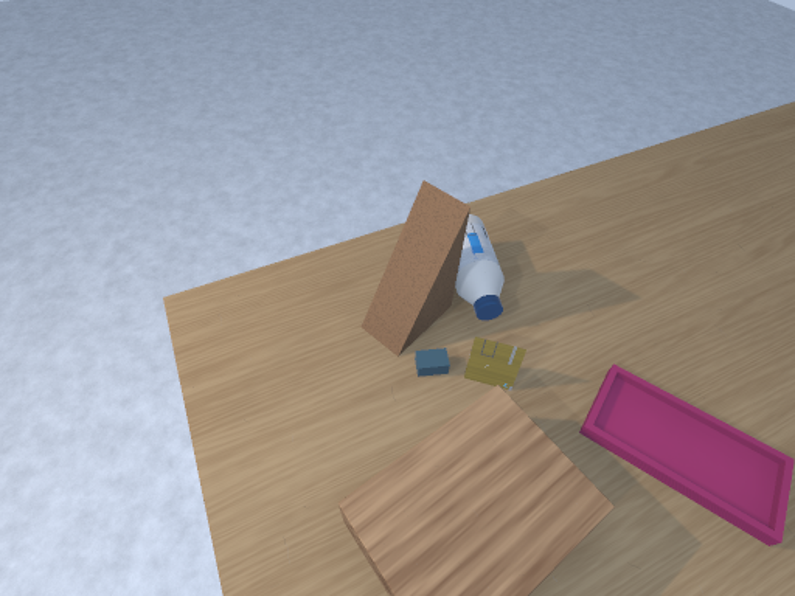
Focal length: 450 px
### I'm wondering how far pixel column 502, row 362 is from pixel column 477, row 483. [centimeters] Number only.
13.4

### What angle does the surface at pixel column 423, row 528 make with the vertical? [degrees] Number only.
90

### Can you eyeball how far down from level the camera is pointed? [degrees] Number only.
52

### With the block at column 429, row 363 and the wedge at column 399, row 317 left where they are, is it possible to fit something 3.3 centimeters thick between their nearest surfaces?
No

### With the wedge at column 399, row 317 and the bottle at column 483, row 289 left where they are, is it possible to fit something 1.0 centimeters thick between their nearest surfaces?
No

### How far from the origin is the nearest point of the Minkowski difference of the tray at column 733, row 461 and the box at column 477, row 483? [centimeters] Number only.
6.1

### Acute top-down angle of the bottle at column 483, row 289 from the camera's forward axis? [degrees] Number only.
10

